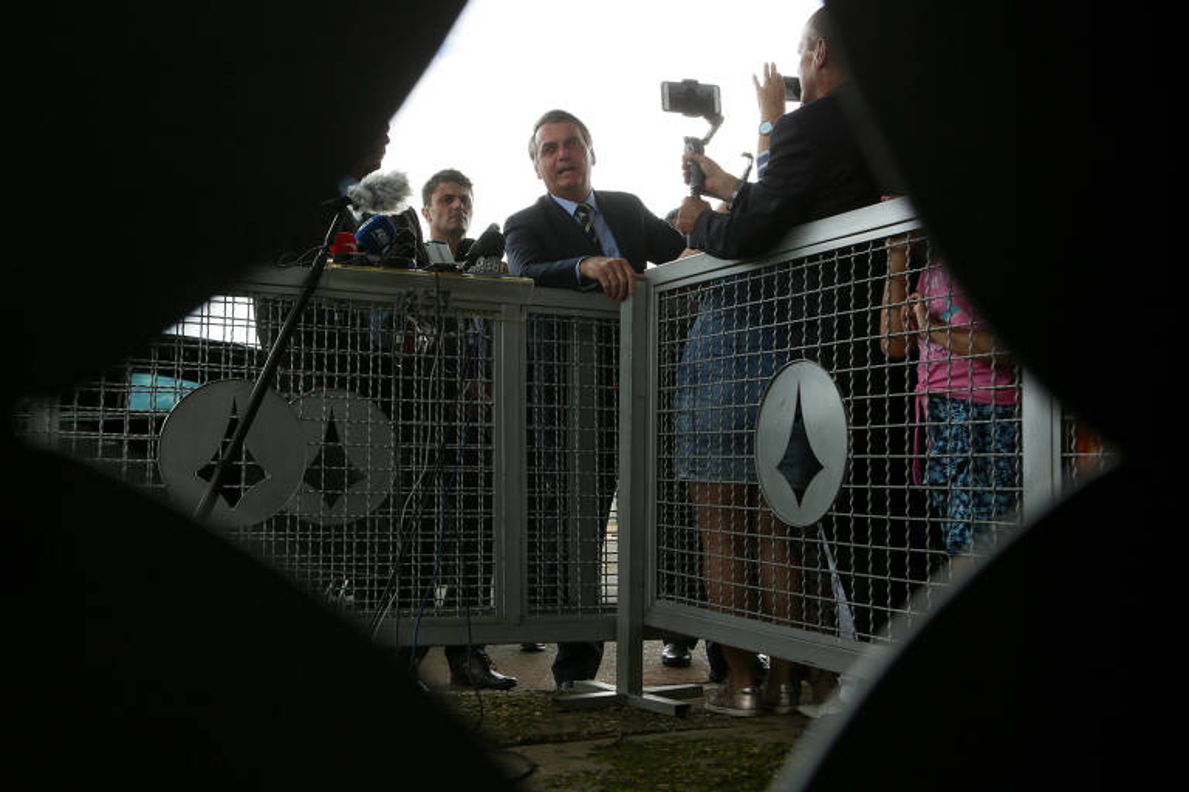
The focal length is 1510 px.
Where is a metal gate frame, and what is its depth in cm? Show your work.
Location: (646, 463)
Opposite edges: (618, 686), (920, 221)
Size in pixels = √((920 − 618)² + (686 − 221)²) = 554 px
True size ≈ 159.2 cm
Depth = focal length × true size / size in pixels = 1510 × 159.2 / 554 = 433.9 cm
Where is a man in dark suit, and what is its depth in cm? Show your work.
Location: (573, 263)
Opposite edges: (559, 686), (582, 124)
Size in pixels = √((582 − 559)² + (686 − 124)²) = 562 px
True size ≈ 174.9 cm
Depth = focal length × true size / size in pixels = 1510 × 174.9 / 562 = 469.9 cm
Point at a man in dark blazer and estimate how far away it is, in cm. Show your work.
Location: (756, 226)
Opposite edges: (805, 28), (818, 703)
Size in pixels = √((818 − 805)² + (703 − 28)²) = 675 px
True size ≈ 170.3 cm
Depth = focal length × true size / size in pixels = 1510 × 170.3 / 675 = 381.0 cm
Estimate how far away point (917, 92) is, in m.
1.788
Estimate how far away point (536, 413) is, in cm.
447.0
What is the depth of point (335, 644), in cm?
178.6
